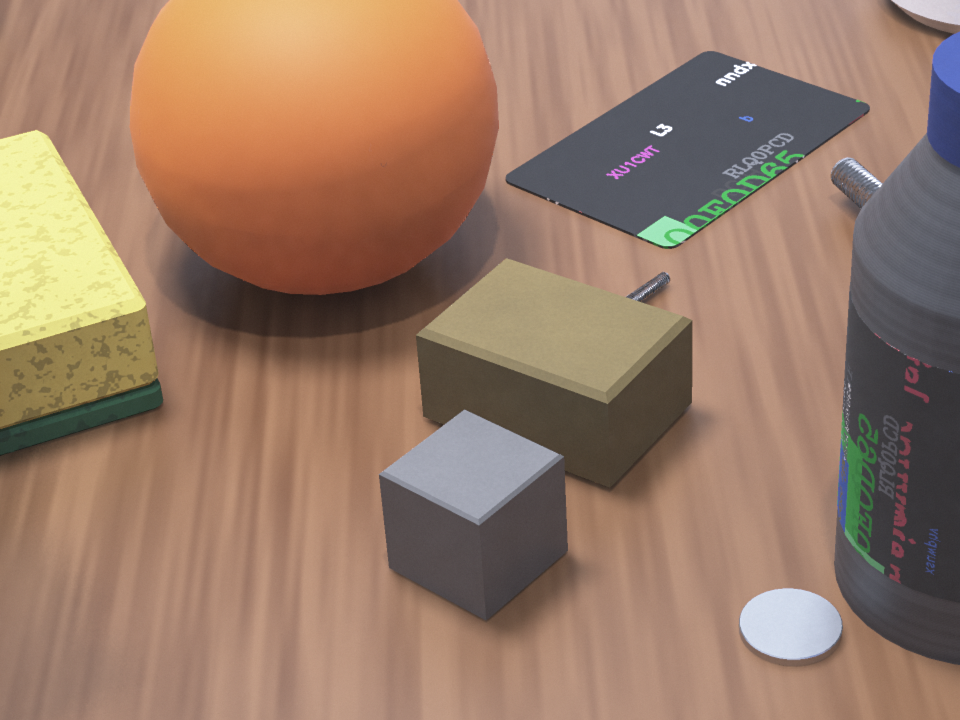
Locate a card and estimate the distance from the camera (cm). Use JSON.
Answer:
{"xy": [687, 148], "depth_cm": 52.7}

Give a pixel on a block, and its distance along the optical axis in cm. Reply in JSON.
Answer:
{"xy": [559, 367], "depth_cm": 41.5}

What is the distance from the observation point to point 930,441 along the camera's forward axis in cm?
35.0

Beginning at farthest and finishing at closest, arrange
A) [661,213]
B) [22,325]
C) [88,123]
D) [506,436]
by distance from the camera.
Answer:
[88,123] > [661,213] > [22,325] > [506,436]

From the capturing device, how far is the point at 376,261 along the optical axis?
456 mm

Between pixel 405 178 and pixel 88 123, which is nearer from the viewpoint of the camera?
pixel 405 178

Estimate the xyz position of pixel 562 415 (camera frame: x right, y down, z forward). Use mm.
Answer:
(17, 11, 416)

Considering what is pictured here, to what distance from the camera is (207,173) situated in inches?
17.39

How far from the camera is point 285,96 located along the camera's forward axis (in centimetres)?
43.3

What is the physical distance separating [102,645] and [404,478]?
6.6cm

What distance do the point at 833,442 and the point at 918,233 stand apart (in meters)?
0.10

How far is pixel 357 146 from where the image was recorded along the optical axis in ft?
1.43

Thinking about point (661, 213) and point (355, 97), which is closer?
point (355, 97)

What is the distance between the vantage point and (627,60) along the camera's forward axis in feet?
1.87

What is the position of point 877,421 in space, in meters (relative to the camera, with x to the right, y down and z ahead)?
(0.068, 0.011, 0.358)

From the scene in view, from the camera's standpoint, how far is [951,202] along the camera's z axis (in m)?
0.33

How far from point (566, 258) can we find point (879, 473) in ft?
0.47

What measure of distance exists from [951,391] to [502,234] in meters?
0.18

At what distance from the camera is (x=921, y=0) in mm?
565
